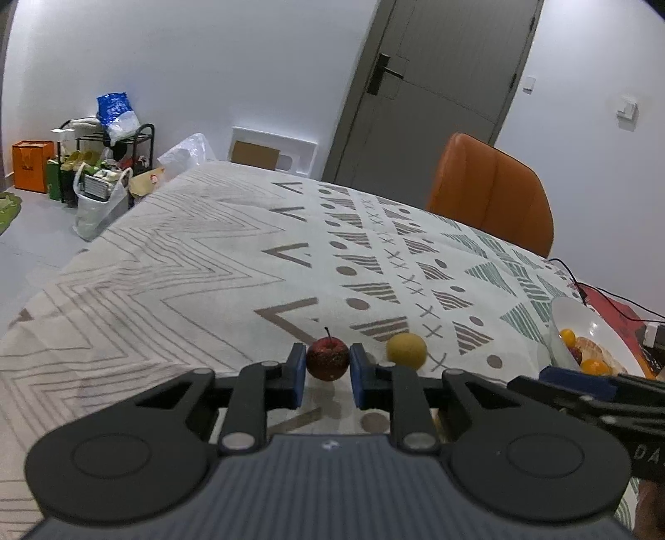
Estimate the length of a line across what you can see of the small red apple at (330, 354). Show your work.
Physical size ≈ 2.2 cm
Edge pixels: (313, 377), (342, 341)
Size in the image = √((342 − 313)² + (377 − 341)²) = 46 px
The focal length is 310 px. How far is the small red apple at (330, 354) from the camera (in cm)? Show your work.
Depth = focal length × physical size / size in the image = 310 × 2.2 / 46 = 14.8 cm
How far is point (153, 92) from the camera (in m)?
1.26
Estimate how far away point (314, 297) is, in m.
0.23
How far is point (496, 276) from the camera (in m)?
0.36
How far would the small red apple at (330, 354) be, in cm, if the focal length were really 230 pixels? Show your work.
Depth = focal length × physical size / size in the image = 230 × 2.2 / 46 = 11.0 cm
